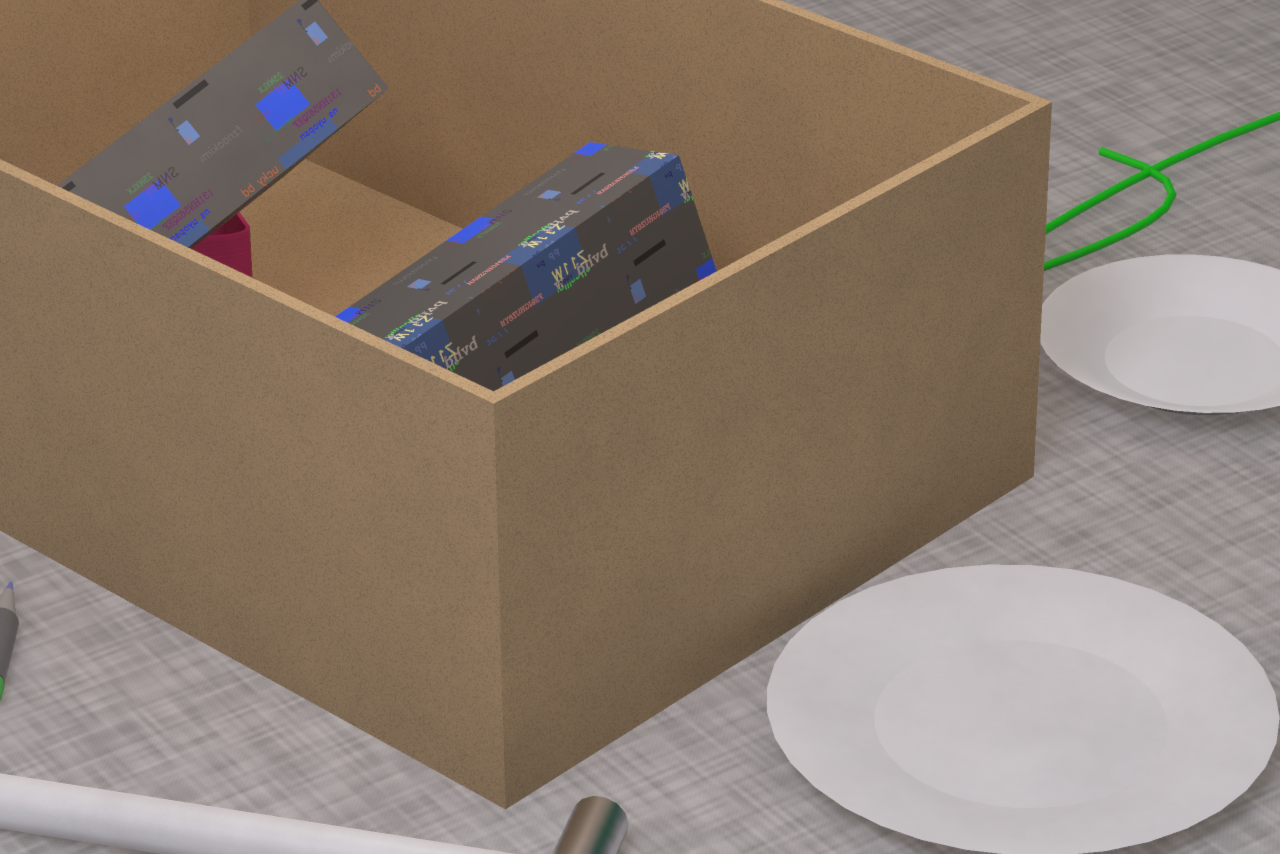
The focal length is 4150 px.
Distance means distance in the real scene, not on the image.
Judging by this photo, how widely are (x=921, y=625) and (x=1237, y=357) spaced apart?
1.094 feet

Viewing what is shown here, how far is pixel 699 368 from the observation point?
193.4 centimetres

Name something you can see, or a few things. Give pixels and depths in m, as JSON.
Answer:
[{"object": "plate", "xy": [1171, 332], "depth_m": 2.315}]

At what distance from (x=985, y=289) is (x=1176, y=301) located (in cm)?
27.5

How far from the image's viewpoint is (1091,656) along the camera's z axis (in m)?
2.039

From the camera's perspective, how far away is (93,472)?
2.071 meters

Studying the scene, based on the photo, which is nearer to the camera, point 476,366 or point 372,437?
point 372,437

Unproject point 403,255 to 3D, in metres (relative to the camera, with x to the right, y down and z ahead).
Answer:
(-0.137, -0.099, 2.401)

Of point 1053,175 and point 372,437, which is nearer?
point 372,437

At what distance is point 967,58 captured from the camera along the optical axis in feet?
8.619

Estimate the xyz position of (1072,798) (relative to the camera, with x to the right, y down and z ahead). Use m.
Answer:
(0.202, 0.173, 1.938)

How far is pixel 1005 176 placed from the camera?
2.071 m

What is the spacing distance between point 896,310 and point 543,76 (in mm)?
366

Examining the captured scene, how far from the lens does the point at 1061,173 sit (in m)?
2.490

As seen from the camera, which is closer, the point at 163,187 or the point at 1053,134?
the point at 163,187

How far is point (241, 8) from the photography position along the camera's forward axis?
2483 millimetres

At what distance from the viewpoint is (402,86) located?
7.927ft

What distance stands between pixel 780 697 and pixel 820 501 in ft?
0.364
